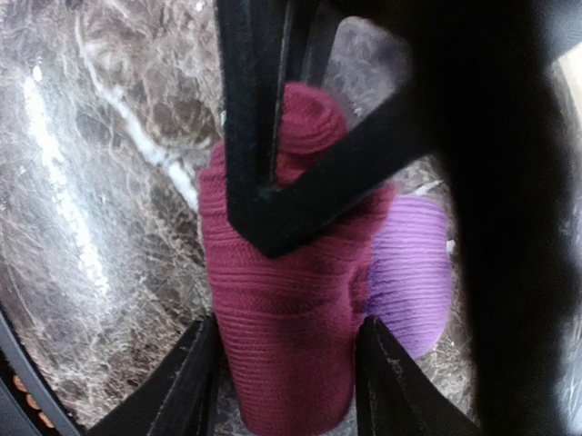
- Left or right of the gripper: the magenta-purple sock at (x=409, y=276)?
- Right.
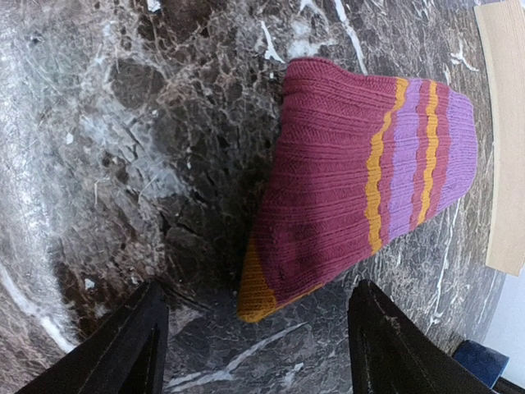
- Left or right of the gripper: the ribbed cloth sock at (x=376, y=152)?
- Right.
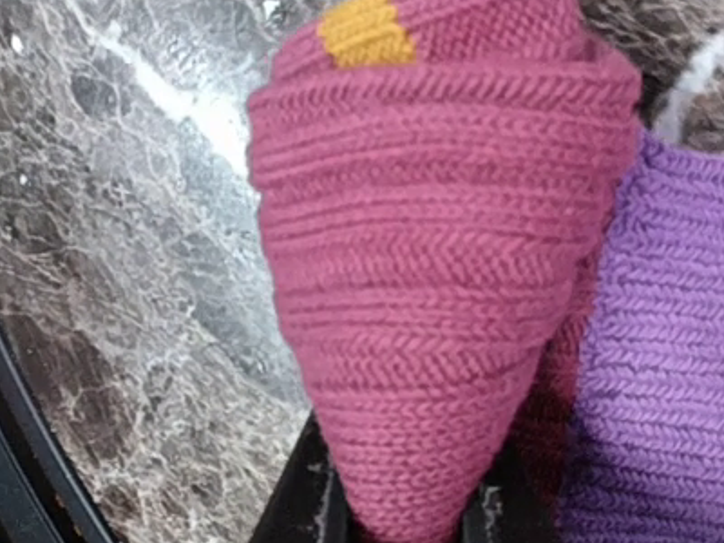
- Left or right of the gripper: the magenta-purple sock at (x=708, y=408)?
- Right.
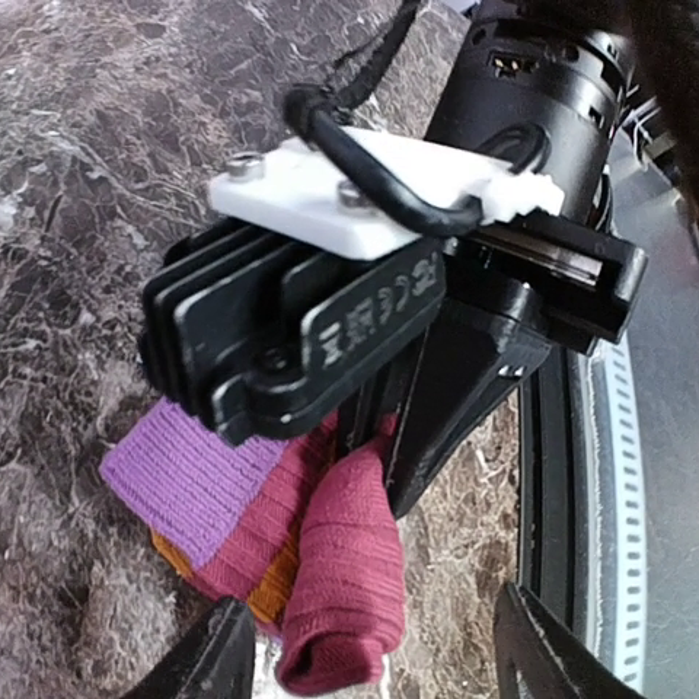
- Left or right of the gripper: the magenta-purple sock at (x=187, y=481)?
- Left.
